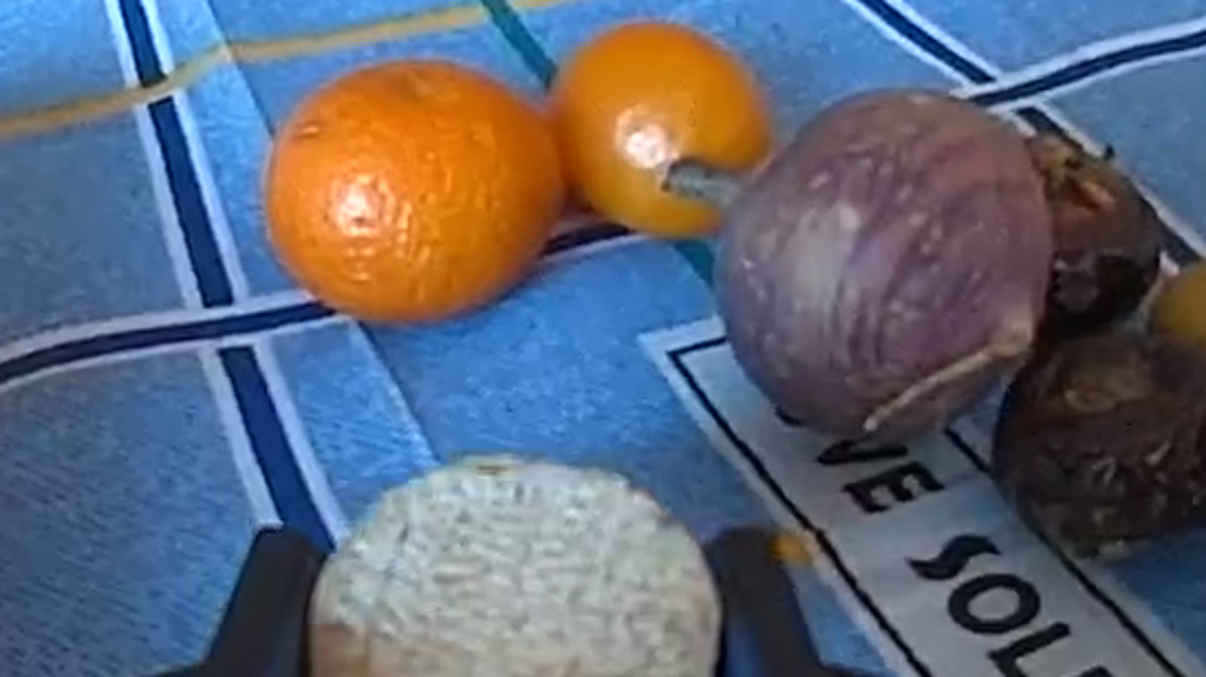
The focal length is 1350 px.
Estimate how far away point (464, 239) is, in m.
0.203
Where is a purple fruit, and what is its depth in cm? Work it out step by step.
Location: (885, 256)
Opposite edges: (885, 93), (885, 435)
Span in the image = 435 - 93 = 342 px
Actual span ≈ 4.5 cm
Distance = focal length * actual span / span in the image = 1350 * 4.5 / 342 = 17.8 cm
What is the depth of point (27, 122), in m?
0.273
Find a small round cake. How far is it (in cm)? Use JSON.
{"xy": [519, 625], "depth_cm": 10.5}
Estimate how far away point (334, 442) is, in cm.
19.6
